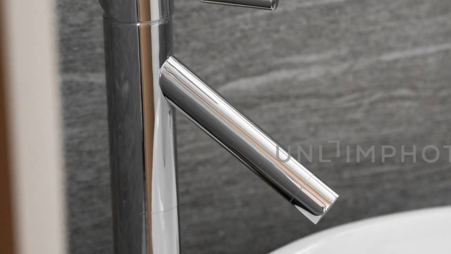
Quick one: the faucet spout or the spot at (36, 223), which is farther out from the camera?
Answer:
The faucet spout is the more distant one.
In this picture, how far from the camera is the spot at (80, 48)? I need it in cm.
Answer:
It's about 76.5cm away.
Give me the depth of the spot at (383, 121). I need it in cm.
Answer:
Somewhere near 85.9cm.
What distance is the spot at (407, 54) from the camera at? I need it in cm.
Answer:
Maybe 85.1cm.
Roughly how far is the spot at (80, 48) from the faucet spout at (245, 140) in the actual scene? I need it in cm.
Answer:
roughly 18.0cm
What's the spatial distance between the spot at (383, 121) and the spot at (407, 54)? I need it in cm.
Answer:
Straight line: 5.0cm.
